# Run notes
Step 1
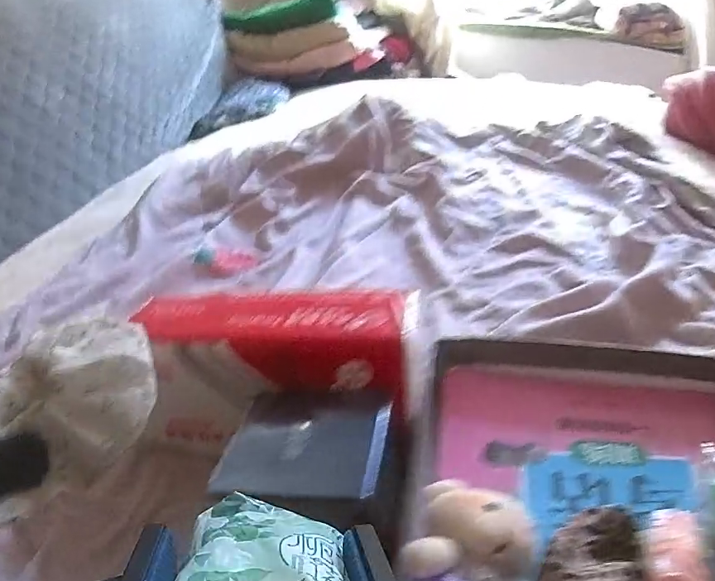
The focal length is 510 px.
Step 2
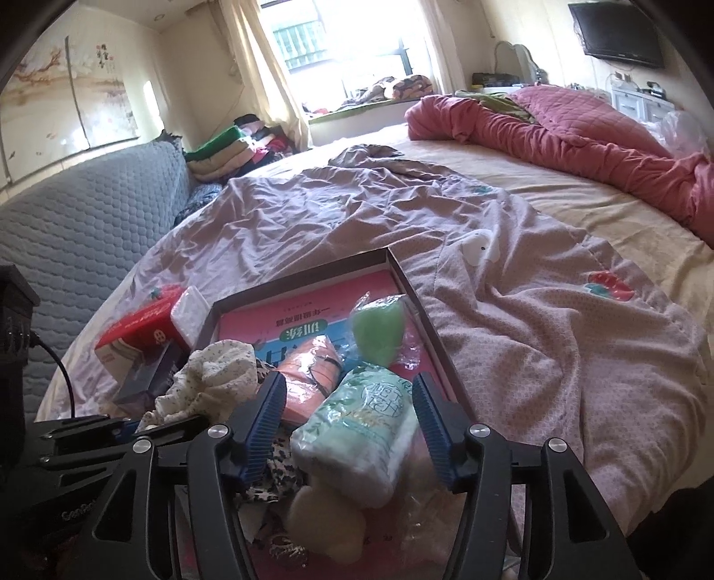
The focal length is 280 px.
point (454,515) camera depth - 8.8 cm
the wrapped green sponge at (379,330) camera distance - 20.1 cm
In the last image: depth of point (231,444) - 7.1 cm
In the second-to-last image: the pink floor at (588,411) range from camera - 29.0 cm
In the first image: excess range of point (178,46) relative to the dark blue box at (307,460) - 114.7 cm
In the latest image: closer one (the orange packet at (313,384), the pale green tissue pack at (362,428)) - the pale green tissue pack
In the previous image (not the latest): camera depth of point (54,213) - 81.3 cm
